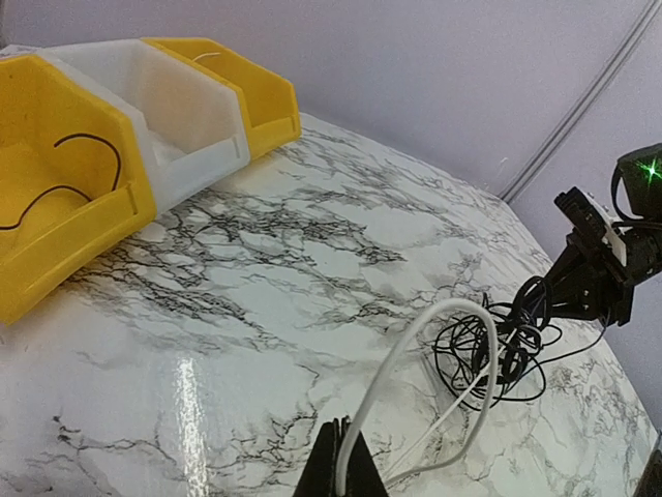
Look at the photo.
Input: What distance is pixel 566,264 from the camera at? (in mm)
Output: Pixel 566,264 sits about 287 mm away.
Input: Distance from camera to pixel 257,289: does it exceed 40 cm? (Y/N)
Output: N
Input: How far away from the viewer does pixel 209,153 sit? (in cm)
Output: Roughly 25.2 cm.
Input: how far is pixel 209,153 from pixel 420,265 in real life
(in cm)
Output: Estimated: 24.9 cm.
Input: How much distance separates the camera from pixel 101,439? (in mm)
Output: I'd estimate 124 mm.
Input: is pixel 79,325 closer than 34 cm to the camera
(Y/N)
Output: Y
